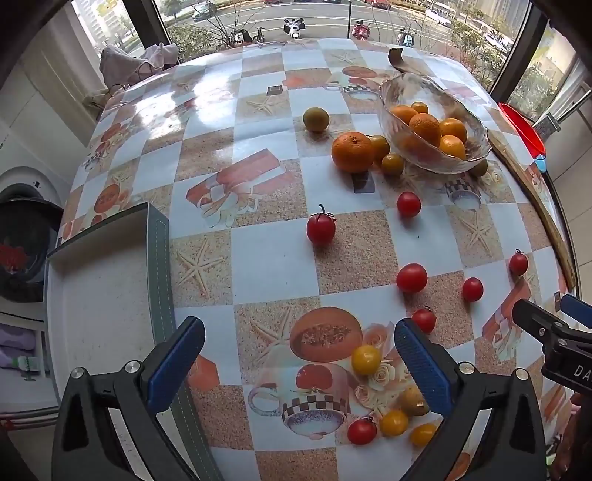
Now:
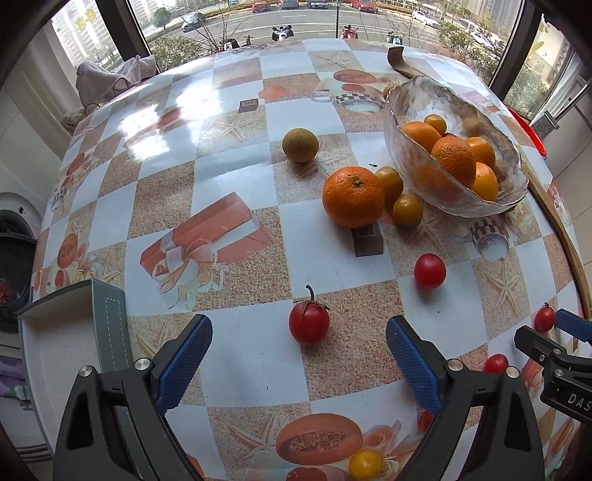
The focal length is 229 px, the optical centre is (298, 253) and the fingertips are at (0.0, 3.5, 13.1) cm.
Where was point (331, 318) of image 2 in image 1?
[336, 231]
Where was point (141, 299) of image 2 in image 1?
[184, 224]
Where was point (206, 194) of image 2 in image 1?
[244, 149]
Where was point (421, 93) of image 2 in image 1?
[409, 86]
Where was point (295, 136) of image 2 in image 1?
[312, 112]
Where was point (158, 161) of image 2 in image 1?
[201, 127]
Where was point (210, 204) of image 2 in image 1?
[248, 156]
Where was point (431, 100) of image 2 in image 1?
[417, 91]
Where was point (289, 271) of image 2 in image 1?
[306, 199]
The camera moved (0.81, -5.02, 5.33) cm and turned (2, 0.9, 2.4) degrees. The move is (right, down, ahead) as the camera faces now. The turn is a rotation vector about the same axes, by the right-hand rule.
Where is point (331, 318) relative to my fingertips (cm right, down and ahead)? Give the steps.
Match in image 1: (336, 231)
Lens distortion: small
Without the rotation = (336, 231) rotated by (-2, -0.9, -2.4) degrees = (331, 238)
Parallax in y = 238 - 318 = -80 px
Pixels from centre = 238 - 253 = -15 px
Depth = (focal length * move down - pixels from centre * move ahead) / parallax = (229 * (-5.02) - (-15) * 5.33) / (-80) = (-1149.58 - (-79.95)) / (-80) = -1069.63 / (-80) = 13.4 cm
Right of the camera: about 2.0 cm
Down from the camera: about 4.0 cm
From the fingertips = (right, down, depth) - fingertips = (2.0, 4.0, 13.4) - (0.0, 3.5, 13.1) = (2.0, 0.5, 0.3) cm
Between the fingers? maybe
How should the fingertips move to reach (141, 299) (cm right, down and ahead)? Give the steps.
Match in image 1: (184, 224)
Lens distortion: too large to triangulate
Depth: about 13.8 cm
Right of the camera: about -11.6 cm
Down from the camera: about 3.4 cm
From the fingertips = (right, down, depth) - fingertips = (-11.6, 3.4, 13.8) - (0.0, 3.5, 13.1) = (-11.6, -0.1, 0.7) cm
Between the fingers? no
